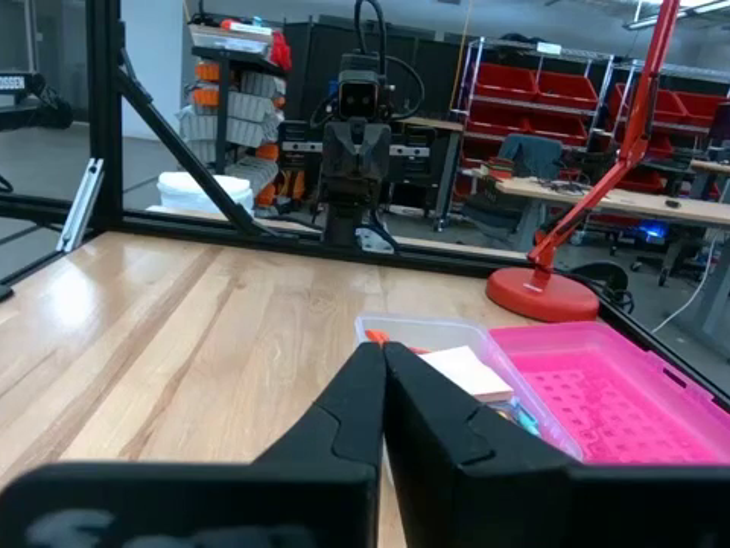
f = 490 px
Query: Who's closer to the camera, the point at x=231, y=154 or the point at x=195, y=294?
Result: the point at x=195, y=294
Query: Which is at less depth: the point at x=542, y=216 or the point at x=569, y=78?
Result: the point at x=542, y=216
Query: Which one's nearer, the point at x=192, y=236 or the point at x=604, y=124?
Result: the point at x=192, y=236
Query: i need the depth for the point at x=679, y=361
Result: 1.8 feet
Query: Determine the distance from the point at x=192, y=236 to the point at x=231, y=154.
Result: 6.8 feet
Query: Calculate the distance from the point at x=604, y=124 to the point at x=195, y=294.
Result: 14.9 feet
